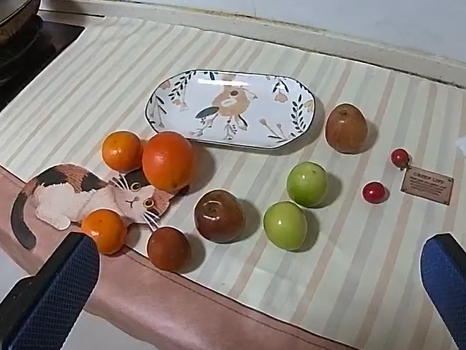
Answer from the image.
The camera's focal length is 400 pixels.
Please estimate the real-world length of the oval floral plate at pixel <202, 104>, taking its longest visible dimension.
Approximately 0.280 m.
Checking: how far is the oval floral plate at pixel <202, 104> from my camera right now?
Approximately 0.666 m.
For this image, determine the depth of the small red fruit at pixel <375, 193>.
Approximately 0.505 m.
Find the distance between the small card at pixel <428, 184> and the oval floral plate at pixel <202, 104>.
Approximately 0.386 m.
